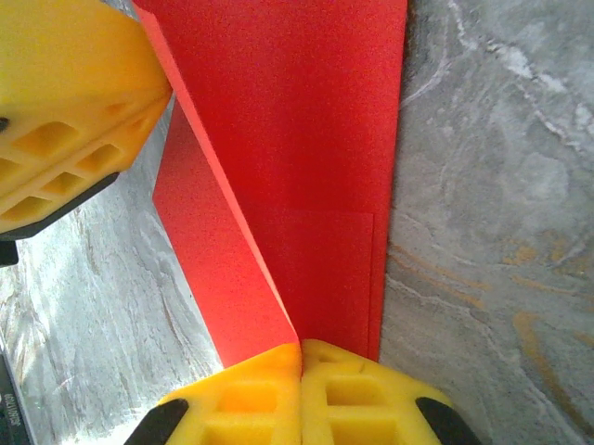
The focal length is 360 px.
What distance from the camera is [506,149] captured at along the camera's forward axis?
69 mm

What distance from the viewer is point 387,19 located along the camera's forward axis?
0.08 m

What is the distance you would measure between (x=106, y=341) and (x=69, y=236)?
3.66 inches

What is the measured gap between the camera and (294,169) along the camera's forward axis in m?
0.09

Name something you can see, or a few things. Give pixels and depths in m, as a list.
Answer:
- paper (316, 130): 0.085 m

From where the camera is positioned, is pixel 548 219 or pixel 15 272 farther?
pixel 15 272

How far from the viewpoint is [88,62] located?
0.236ft

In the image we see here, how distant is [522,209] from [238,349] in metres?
0.09

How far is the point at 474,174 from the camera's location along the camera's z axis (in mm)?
73

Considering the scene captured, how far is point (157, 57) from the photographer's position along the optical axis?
83 millimetres

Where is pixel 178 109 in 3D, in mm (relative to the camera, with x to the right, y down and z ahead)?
(-46, -44, 139)

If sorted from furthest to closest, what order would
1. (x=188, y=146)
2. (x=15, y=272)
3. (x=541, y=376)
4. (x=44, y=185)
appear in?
(x=15, y=272) > (x=188, y=146) > (x=44, y=185) > (x=541, y=376)

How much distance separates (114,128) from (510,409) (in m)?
0.10

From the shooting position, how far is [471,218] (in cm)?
7.3

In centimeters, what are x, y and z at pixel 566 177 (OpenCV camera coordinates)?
(4.7, -0.8, 6.3)

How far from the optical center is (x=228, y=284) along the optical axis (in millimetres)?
118

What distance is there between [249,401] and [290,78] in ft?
0.23

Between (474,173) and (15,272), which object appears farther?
(15,272)
